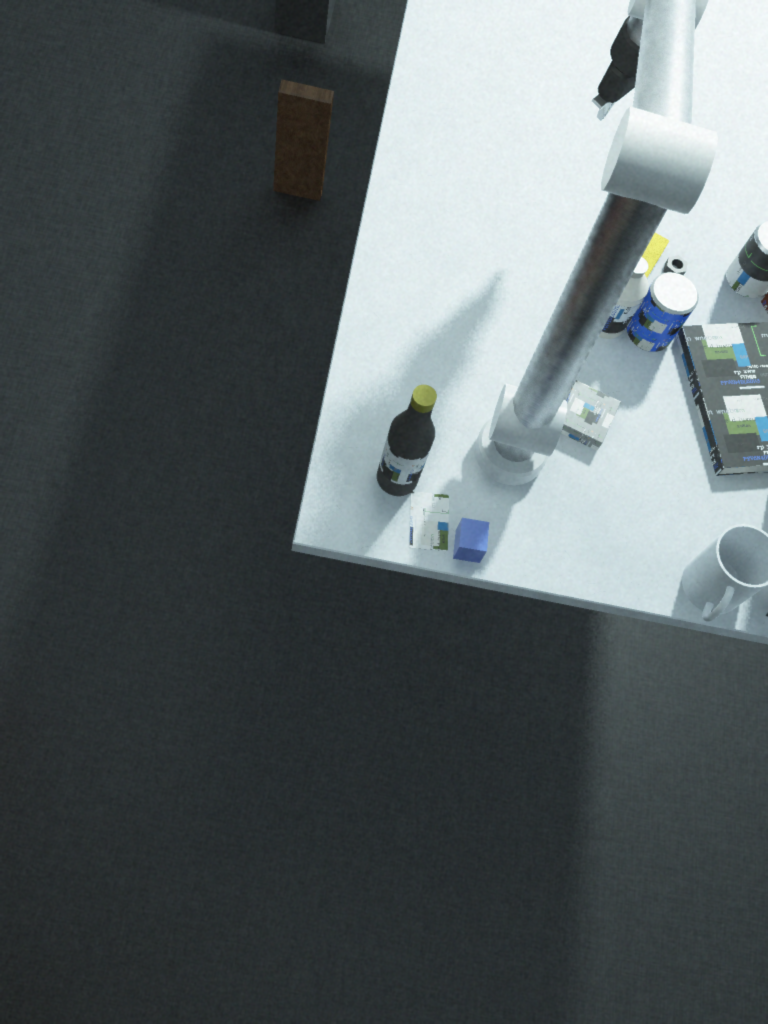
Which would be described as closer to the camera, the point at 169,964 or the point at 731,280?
the point at 731,280

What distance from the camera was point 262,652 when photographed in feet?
7.514

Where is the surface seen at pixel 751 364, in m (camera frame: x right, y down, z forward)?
(0.566, -0.227, 1.591)

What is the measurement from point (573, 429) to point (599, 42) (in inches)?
32.40

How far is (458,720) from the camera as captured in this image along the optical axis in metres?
2.287

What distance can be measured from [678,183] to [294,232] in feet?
6.283

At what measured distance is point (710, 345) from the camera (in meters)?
1.595

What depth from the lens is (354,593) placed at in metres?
2.374

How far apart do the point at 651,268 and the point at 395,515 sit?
60.3 centimetres

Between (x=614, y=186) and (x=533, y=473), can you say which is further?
(x=533, y=473)

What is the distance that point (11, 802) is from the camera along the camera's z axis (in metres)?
2.097

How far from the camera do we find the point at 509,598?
2.420 metres

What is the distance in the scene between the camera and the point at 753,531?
1.381 m

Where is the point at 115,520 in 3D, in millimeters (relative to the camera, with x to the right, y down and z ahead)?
(-615, 19, 2368)

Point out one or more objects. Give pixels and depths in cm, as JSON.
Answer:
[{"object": "mug", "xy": [738, 560], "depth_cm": 145.2}, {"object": "card", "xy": [429, 521], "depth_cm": 144.1}]

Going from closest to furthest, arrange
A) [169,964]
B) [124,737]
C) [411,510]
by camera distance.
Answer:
[411,510]
[169,964]
[124,737]

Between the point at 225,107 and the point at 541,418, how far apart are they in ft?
6.445

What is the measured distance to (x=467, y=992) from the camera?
2.068m
